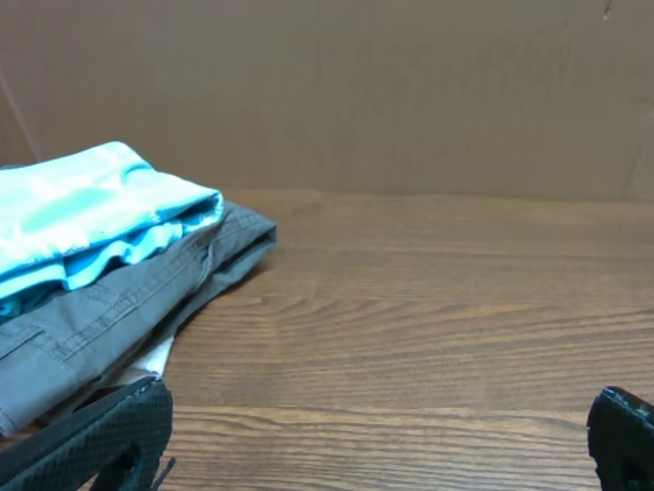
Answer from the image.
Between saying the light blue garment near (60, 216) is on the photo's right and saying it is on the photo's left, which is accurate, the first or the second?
The second
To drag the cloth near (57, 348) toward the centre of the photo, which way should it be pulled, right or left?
Right
